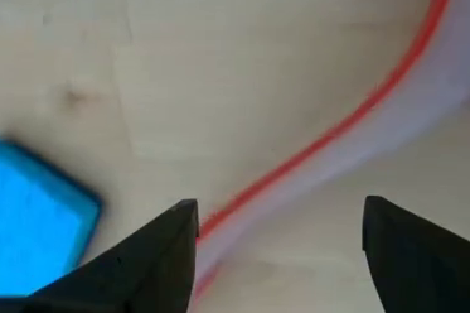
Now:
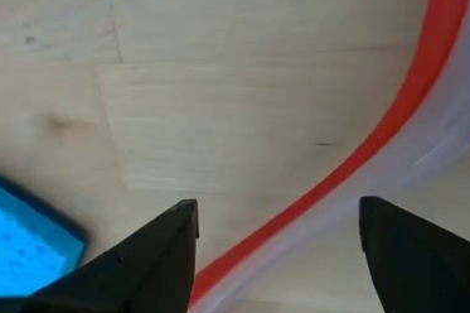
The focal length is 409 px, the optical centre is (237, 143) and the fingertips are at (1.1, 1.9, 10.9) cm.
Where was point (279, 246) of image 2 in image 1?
[272, 207]
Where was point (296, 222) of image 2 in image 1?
[288, 185]
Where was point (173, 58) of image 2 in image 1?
[178, 36]
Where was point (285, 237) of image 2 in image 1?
[278, 199]
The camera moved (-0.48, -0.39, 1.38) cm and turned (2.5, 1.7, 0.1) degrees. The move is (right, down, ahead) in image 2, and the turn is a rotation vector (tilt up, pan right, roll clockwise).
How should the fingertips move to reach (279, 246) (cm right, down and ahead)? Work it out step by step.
Match in image 1: (272, 207)
Lens distortion: small
Corrected for the turn = (272, 207) rotated by (-2.5, -1.7, -0.1) degrees = (260, 225)
Shift in y = 225 - 246 = -21 px
Pixels from centre = 225 - 143 = 82 px
Depth = (focal length · move down - pixels from centre · move ahead) / shift = (409 · (-0.39) - 82 · 1.38) / (-21) = (-159.51 - 113.16) / (-21) = -272.67 / (-21) = 13.0 cm
Right of the camera = (x - centre x) · depth / focal length = (279 - 237) · 13.0 / 409 = 1.3 cm
Down from the camera = (y - centre y) · depth / focal length = (246 - 143) · 13.0 / 409 = 3.3 cm
Offset = (right, down, depth) - fingertips = (1.3, 3.3, 13.0) - (1.1, 1.9, 10.9) = (0.2, 1.4, 2.1) cm
Would the fingertips close on that exact spot? no
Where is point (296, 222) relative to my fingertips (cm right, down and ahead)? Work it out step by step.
Match in image 1: (288, 185)
Lens distortion: small
Corrected for the turn = (288, 185) rotated by (-2.5, -1.7, -0.1) degrees = (276, 203)
Shift in x = 276 - 296 = -20 px
Pixels from centre = 276 - 237 = 39 px
Depth = (focal length · move right - pixels from centre · move ahead) / shift = (409 · (-0.48) - 39 · 1.38) / (-20) = (-196.32 - 53.82) / (-20) = -250.14 / (-20) = 12.5 cm
Right of the camera = (x - centre x) · depth / focal length = (296 - 237) · 12.5 / 409 = 1.8 cm
Down from the camera = (y - centre y) · depth / focal length = (222 - 143) · 12.5 / 409 = 2.4 cm
Offset = (right, down, depth) - fingertips = (1.8, 2.4, 12.5) - (1.1, 1.9, 10.9) = (0.7, 0.5, 1.6) cm
Would the fingertips close on that exact spot? maybe
